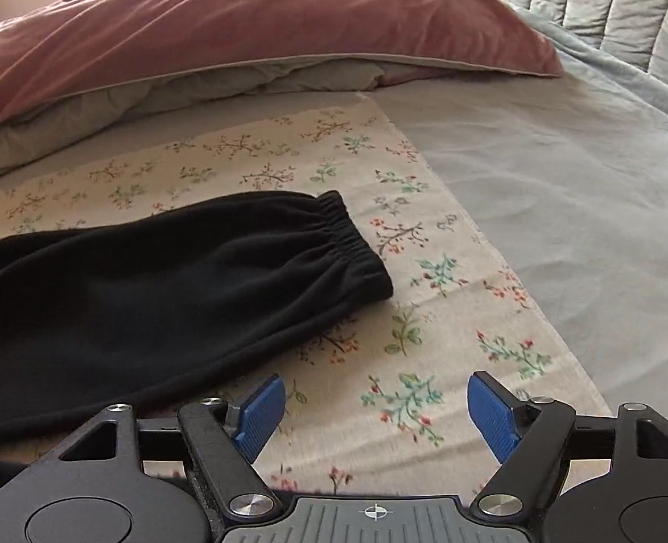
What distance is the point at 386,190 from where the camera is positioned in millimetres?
374

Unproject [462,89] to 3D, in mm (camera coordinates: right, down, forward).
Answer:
(182, -267, 556)

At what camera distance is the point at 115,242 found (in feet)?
1.050

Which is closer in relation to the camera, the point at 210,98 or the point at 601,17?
the point at 210,98

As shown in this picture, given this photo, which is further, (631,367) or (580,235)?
(580,235)

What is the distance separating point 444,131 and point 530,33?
0.356 meters

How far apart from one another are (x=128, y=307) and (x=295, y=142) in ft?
0.846

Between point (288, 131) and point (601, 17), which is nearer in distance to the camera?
point (288, 131)

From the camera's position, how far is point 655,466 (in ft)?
0.174

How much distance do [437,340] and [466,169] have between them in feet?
0.692

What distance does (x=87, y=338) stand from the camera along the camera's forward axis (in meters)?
0.264

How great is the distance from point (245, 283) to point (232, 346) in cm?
5.2

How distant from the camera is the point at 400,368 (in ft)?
0.808

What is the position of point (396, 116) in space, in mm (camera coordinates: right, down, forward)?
(72, -188, 486)

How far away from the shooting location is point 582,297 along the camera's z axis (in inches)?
10.86

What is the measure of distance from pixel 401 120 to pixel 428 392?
1.155ft

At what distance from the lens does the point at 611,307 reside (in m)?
0.267

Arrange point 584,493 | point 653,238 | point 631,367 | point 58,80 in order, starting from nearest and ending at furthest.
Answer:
point 584,493
point 631,367
point 653,238
point 58,80

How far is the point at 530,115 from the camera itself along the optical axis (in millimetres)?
496

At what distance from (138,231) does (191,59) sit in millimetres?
287

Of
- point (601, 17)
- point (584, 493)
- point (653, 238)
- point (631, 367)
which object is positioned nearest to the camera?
point (584, 493)

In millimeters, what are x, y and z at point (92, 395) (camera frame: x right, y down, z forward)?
(-156, 77, 231)

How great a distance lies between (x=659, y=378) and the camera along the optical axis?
21.9 centimetres
